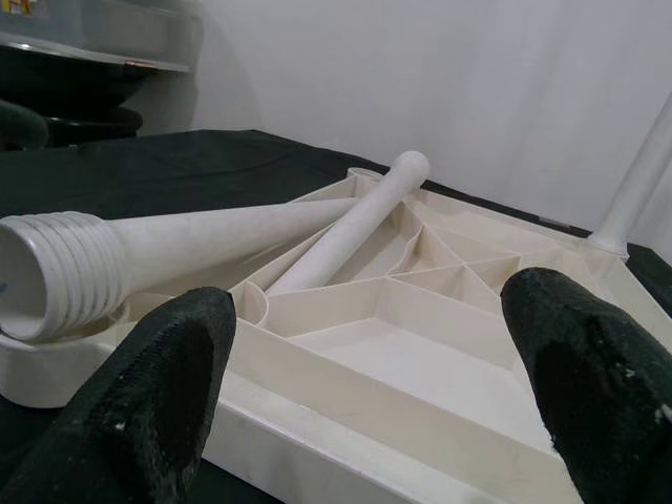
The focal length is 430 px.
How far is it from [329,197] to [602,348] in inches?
15.22

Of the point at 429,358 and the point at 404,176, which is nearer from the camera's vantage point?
the point at 429,358

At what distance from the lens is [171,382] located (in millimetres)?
68

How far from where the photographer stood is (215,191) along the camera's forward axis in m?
0.441

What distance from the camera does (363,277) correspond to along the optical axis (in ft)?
1.100

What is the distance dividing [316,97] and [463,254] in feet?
1.874

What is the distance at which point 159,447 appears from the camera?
0.065 metres

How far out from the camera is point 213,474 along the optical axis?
0.523ft

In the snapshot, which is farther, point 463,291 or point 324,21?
point 324,21

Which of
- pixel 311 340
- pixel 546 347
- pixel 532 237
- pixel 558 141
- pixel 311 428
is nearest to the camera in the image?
pixel 546 347

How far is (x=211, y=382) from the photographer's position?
0.086m

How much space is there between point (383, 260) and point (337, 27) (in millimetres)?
592

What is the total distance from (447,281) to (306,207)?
0.124m

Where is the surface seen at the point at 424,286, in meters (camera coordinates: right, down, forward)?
(0.063, 0.025, 0.295)

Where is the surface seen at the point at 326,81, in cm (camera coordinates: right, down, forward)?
(-1.7, -32.8, 81.7)

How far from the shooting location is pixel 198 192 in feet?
1.411

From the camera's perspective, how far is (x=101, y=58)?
0.725 m

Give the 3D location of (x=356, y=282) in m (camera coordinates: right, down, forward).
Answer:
(0.013, 0.020, 0.256)

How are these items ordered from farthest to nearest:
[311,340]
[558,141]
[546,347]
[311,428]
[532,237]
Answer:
[558,141] > [532,237] > [311,340] > [311,428] > [546,347]

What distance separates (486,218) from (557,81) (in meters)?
0.347

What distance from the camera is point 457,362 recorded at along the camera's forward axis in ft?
0.806

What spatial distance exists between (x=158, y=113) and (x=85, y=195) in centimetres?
69.4

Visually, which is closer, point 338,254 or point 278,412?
point 278,412
